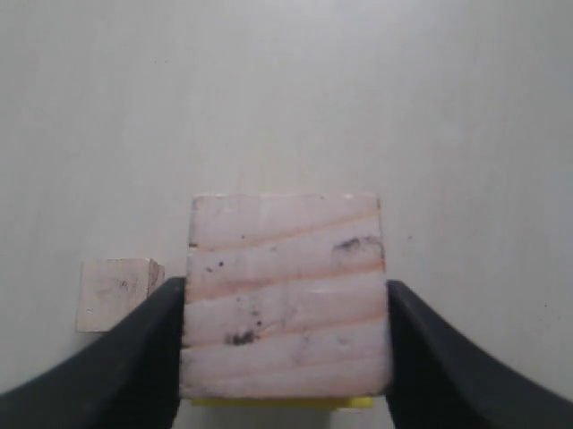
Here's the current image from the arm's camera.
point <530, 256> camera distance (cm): 30.5
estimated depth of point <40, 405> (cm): 6.5
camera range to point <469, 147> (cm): 32.7
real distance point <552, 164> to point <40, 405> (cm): 35.3
